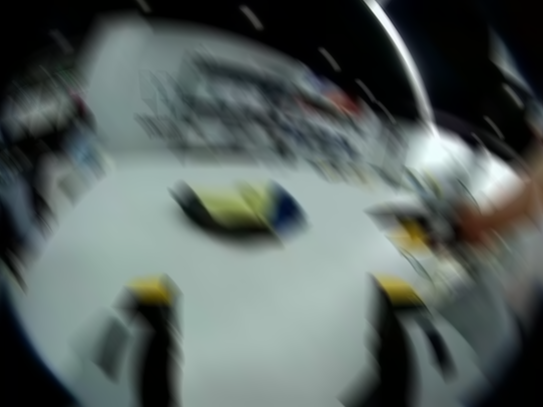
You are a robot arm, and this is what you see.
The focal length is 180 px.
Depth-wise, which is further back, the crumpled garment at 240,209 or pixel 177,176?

Pixel 177,176

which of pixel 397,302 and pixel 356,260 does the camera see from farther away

Pixel 356,260

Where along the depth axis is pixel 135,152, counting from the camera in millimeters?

~1888 mm

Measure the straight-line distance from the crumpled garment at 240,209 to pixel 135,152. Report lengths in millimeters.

~2488 mm

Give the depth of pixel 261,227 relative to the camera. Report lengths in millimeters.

~372 mm

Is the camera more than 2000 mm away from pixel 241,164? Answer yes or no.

No

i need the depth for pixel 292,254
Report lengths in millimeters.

~347 mm

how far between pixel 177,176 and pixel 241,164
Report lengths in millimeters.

~492 mm

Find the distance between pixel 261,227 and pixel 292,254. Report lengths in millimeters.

~84 mm

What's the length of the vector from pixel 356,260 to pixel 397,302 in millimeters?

~320 mm

